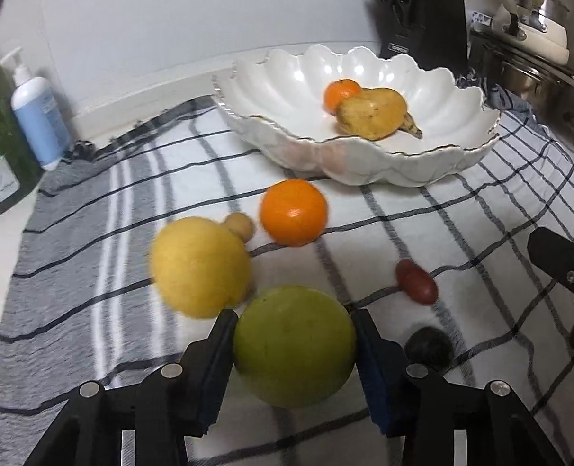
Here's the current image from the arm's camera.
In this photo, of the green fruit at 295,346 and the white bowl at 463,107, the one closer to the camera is the green fruit.
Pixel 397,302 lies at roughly 16.5 cm from the camera.
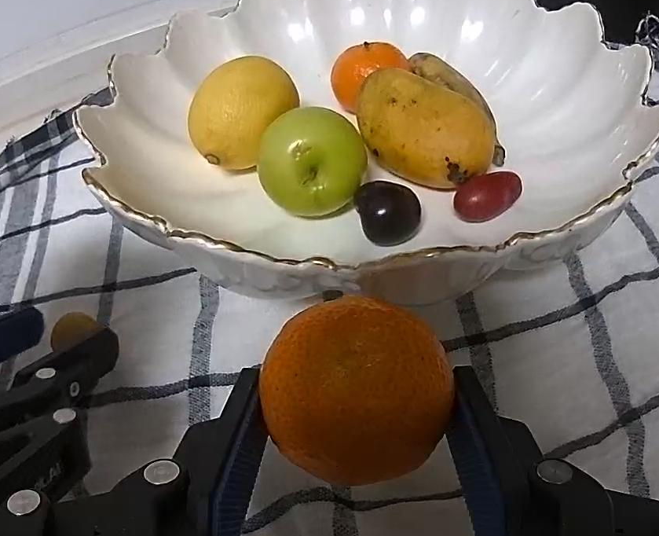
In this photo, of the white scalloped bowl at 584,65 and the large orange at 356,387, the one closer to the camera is the large orange.
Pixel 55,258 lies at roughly 24.1 cm from the camera.
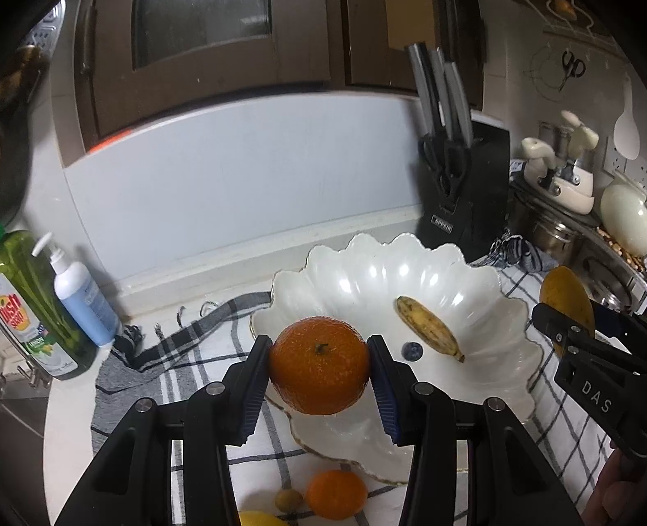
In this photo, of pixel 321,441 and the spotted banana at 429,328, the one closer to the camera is pixel 321,441.
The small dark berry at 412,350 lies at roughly 24.0 cm from the camera.
